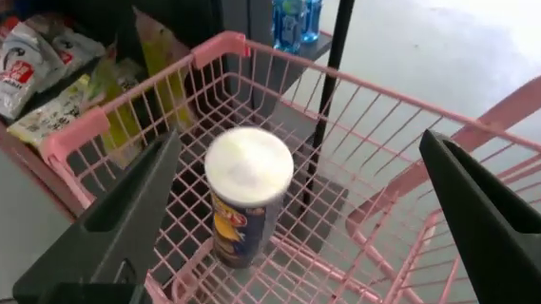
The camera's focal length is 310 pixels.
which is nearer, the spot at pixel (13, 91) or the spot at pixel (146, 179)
the spot at pixel (146, 179)

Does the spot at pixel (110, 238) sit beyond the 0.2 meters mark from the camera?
no

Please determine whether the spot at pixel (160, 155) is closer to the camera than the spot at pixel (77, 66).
yes

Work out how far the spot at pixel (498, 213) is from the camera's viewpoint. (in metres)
0.079 meters

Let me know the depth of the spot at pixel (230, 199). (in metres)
0.242 meters

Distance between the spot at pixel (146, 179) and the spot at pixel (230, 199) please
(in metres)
0.151 meters

